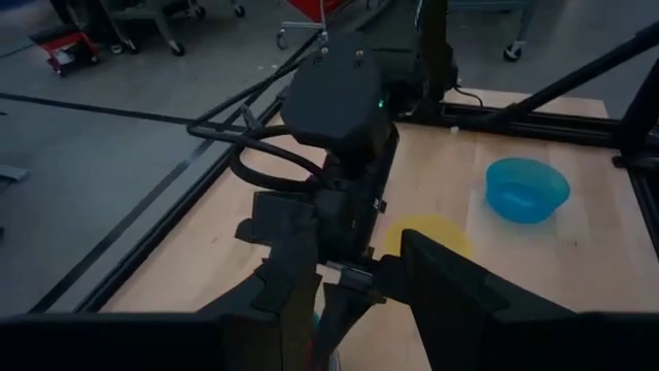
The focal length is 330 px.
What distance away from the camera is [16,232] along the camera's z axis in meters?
1.70

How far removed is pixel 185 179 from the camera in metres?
1.88

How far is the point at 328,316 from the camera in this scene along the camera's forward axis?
0.24 metres

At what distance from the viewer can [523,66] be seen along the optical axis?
248.1 cm

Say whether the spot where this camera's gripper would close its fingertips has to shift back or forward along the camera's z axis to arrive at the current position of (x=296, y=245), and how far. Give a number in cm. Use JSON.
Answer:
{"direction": "back", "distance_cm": 1.7}

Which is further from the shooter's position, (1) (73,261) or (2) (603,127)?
(1) (73,261)

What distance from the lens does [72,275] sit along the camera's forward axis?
1463 mm

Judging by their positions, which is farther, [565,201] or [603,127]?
[603,127]

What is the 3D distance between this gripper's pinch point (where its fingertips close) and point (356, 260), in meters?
0.14

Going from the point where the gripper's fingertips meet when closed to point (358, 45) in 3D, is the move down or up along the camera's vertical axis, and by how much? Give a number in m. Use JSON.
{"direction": "up", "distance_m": 0.108}

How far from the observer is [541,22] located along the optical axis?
10.088 ft

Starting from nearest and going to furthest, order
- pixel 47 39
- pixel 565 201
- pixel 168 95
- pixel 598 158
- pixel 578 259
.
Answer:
pixel 578 259
pixel 565 201
pixel 598 158
pixel 168 95
pixel 47 39

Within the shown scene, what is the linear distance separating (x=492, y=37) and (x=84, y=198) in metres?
3.31

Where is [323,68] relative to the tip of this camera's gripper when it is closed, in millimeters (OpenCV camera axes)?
(-15, -94, 99)

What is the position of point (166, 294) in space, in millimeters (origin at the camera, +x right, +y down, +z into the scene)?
(-244, 156, 488)

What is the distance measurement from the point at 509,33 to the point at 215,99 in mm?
2594

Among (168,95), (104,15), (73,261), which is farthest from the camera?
(104,15)

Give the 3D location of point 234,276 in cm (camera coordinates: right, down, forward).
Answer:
(-14.6, 13.2, 49.9)

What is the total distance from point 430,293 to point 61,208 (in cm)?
228.1

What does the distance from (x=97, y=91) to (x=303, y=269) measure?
11.718 feet

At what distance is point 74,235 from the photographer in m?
1.65

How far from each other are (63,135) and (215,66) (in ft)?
4.27

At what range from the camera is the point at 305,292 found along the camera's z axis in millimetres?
79

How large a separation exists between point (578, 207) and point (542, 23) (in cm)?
334.9

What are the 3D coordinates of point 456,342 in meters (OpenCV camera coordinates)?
(0.027, 0.033, 0.070)

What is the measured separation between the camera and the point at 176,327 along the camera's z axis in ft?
0.11

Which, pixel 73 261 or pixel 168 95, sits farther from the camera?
pixel 168 95
